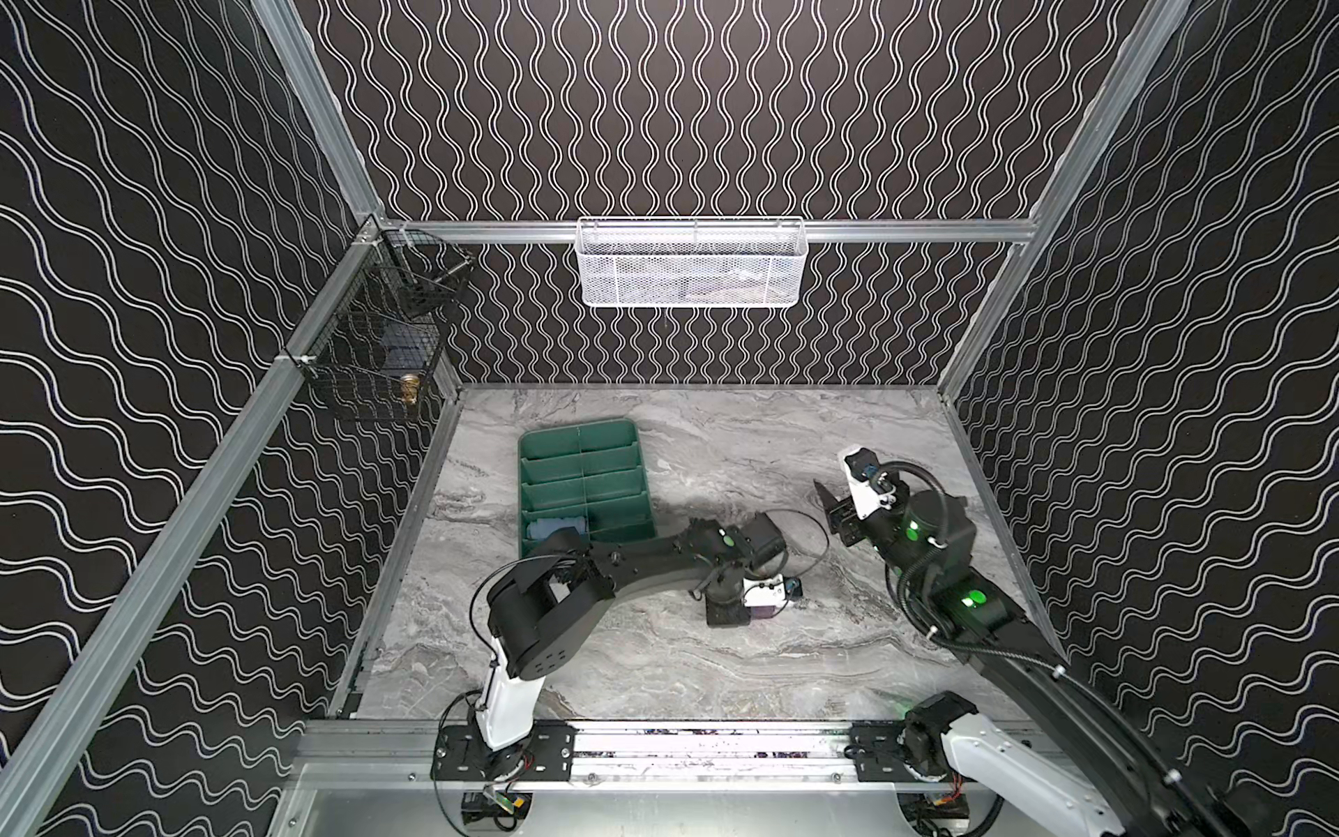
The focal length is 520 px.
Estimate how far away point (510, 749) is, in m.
0.646
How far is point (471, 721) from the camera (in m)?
0.662
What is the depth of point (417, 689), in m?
0.820
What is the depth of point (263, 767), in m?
0.697
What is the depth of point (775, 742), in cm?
77.6
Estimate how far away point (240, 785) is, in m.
0.661
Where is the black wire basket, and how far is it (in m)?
(379, 342), 0.939 m
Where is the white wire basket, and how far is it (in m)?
(618, 268), 0.874 m
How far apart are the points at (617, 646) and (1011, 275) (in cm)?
100.2
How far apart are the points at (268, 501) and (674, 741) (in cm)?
66.1
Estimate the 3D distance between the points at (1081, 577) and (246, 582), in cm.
123.1
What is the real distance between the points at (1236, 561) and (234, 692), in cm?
121.2
